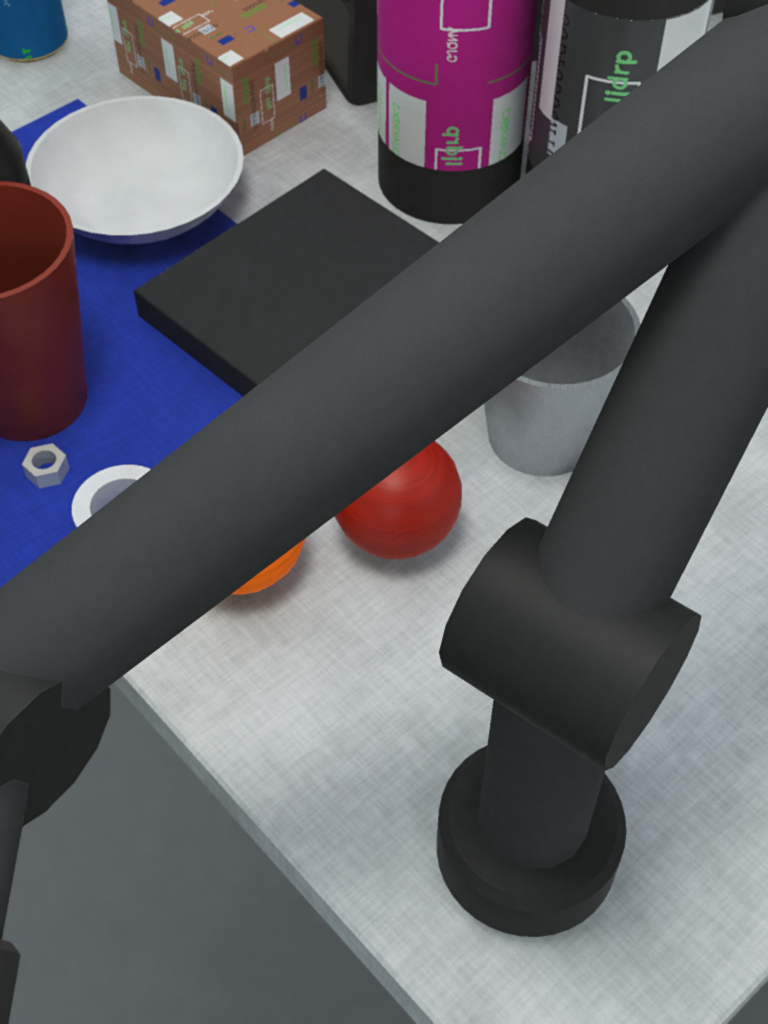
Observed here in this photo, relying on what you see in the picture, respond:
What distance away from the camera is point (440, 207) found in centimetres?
80.3

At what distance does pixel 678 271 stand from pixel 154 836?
4.198 ft

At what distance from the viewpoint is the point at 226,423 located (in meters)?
0.386

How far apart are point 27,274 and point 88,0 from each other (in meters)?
0.353

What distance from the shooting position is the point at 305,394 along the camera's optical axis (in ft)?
1.230

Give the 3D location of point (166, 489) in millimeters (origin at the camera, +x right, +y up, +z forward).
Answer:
(-62, 6, 386)

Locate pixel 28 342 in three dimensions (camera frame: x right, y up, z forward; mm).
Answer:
(-169, 81, 644)

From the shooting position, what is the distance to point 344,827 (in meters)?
0.579

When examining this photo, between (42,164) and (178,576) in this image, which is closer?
(178,576)

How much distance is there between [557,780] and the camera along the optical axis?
0.470m

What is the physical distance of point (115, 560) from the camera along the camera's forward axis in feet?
1.268

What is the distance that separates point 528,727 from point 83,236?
484 millimetres

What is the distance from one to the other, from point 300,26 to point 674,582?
1.752ft

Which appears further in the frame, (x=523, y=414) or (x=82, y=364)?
(x=82, y=364)

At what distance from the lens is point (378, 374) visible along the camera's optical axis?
370 millimetres

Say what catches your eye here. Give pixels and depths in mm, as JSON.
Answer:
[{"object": "nut", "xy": [42, 458], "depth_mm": 695}, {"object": "bowl", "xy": [137, 167], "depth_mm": 836}]

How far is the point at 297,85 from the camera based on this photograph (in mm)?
848

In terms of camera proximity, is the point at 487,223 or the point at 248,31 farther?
the point at 248,31
